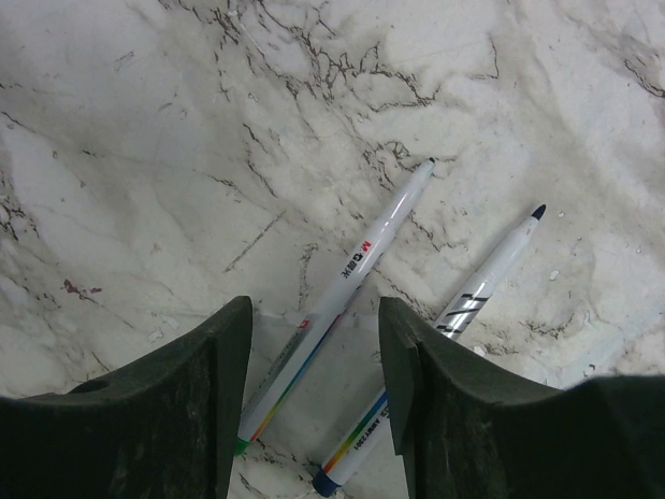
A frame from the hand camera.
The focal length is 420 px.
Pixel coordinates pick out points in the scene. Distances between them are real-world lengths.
Question: Pixel (306, 199) from pixel (104, 126), distance?
Answer: 8.0 cm

Question: How far off is pixel (581, 203) from whoever took this picture?
Answer: 16.2 cm

Question: the depth at pixel (306, 199)?
Answer: 15.9 cm

Question: Can you measure pixel (69, 82) to pixel (579, 330)?
Answer: 21.6 cm

Question: Kindly provide the distance between pixel (392, 46) and pixel (581, 203).
Answer: 9.4 cm

